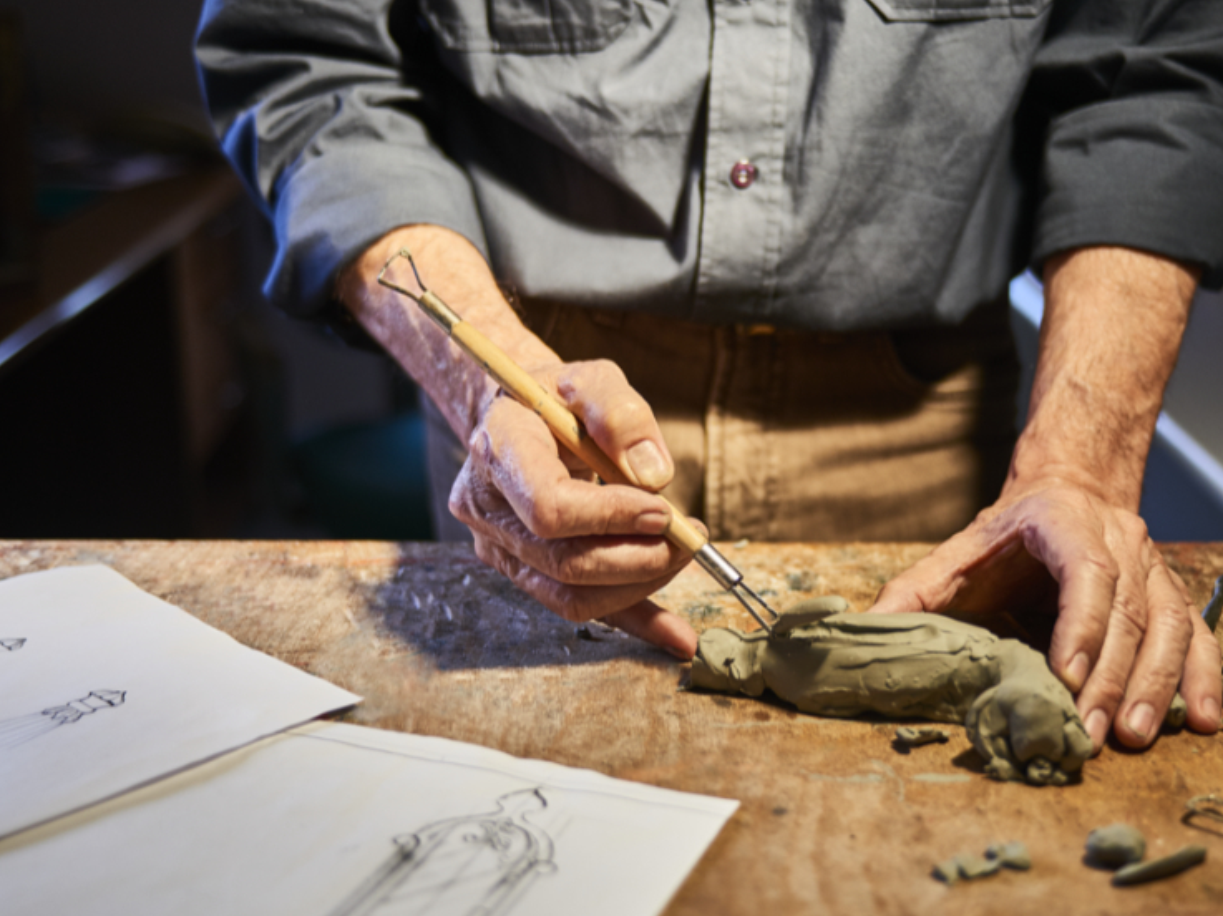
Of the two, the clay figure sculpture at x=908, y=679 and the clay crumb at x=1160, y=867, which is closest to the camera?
the clay crumb

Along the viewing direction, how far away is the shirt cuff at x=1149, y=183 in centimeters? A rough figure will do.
78 centimeters

